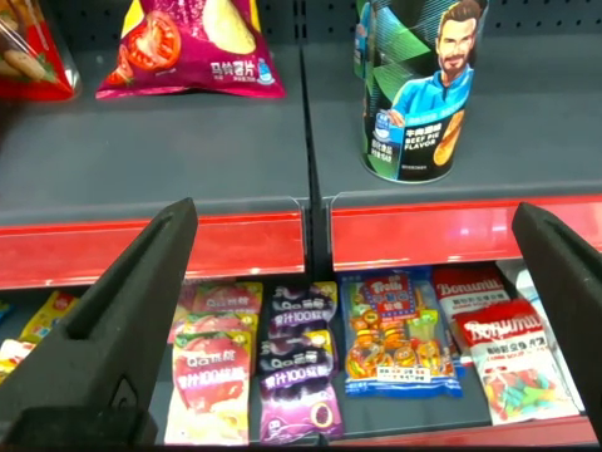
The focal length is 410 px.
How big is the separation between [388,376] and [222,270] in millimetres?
388

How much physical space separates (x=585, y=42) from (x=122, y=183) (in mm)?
512

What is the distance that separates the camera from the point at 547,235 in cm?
10.4

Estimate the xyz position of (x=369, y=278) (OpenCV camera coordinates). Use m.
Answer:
(0.117, 0.088, 0.682)

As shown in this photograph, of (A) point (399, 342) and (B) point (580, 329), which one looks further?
(A) point (399, 342)

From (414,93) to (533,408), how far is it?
0.526 meters

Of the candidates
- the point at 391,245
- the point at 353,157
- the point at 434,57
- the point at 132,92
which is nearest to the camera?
the point at 434,57

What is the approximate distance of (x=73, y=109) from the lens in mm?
382

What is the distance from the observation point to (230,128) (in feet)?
1.112

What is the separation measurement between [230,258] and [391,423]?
0.408 meters

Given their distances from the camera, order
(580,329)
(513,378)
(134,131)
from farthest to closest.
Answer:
(513,378), (134,131), (580,329)

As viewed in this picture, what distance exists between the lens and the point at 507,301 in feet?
2.058

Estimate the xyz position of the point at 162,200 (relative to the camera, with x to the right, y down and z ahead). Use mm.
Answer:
(-87, -16, 268)

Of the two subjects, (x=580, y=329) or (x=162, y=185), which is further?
(x=162, y=185)

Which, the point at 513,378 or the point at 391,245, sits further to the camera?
the point at 513,378

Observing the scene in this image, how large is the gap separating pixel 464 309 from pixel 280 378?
30.4 cm

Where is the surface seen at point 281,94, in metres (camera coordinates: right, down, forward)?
(-0.016, -0.119, 0.377)

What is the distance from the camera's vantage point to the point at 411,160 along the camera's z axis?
25.6 cm

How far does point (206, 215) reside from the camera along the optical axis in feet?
0.861

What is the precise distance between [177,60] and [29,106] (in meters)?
0.150

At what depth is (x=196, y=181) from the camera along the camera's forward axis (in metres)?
0.283

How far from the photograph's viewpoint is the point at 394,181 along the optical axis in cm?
26.9

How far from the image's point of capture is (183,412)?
0.561 metres
